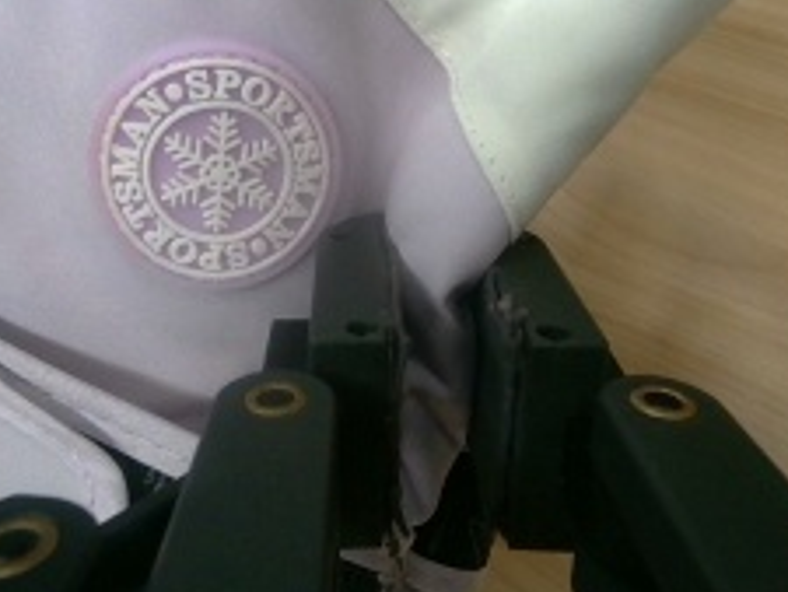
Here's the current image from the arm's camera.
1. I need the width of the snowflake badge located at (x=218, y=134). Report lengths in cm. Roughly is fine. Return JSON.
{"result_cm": 3}
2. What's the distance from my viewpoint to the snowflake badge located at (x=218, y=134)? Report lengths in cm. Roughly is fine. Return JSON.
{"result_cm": 9}
